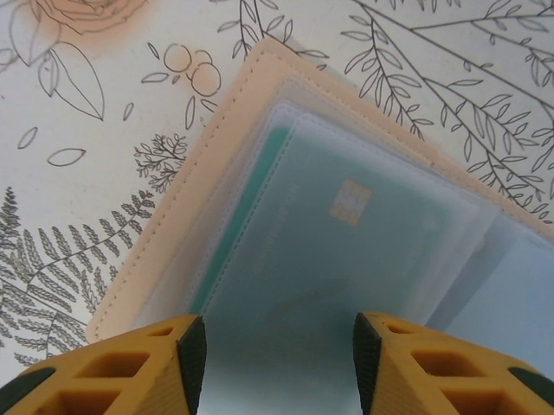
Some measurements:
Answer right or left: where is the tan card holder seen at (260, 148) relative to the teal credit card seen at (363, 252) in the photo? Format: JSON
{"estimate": "left"}

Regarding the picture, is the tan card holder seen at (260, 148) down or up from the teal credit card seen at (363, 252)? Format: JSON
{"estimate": "up"}

